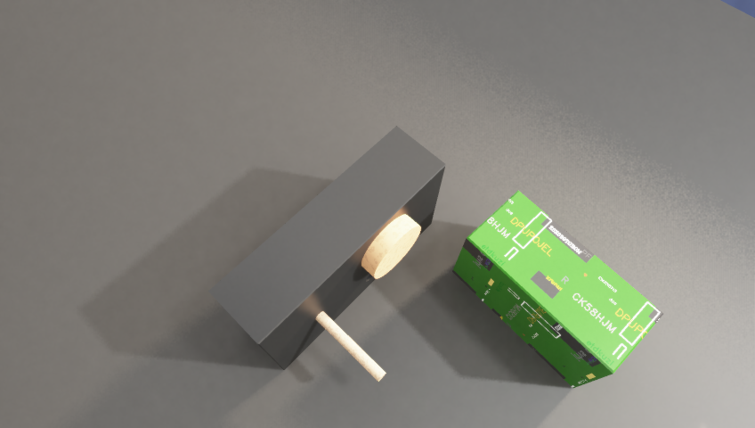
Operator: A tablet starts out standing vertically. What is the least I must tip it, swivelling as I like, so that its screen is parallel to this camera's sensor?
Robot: 64°.
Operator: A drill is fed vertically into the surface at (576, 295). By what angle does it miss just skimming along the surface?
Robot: 90°.
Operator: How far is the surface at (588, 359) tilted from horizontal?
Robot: 90°.
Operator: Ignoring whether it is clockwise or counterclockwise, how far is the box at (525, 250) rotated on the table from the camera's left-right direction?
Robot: 47°.
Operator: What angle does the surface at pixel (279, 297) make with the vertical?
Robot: 90°.
